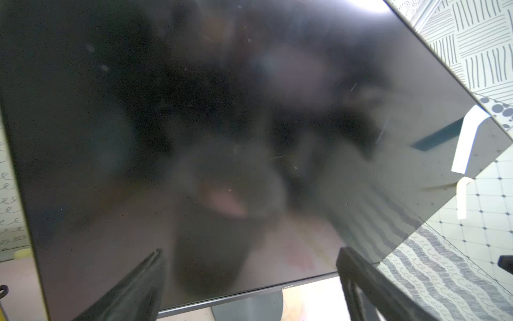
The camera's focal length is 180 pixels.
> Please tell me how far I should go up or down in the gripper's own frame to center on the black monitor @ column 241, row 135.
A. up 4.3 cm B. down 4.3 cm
A. up 4.3 cm
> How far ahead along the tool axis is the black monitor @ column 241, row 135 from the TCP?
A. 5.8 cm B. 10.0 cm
A. 5.8 cm
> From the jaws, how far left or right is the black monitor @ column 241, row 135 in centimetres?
Left 0.9 cm
